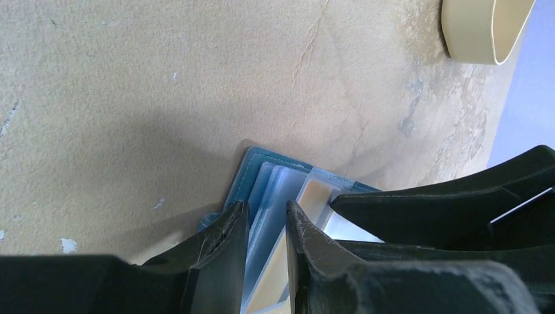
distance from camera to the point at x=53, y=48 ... 93 mm.
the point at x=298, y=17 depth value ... 153 mm.
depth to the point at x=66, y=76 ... 97 mm.
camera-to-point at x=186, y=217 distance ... 143 mm.
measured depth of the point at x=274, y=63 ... 152 mm.
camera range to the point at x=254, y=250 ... 174 mm.
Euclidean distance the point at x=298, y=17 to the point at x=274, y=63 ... 29 mm.
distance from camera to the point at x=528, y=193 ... 147 mm.
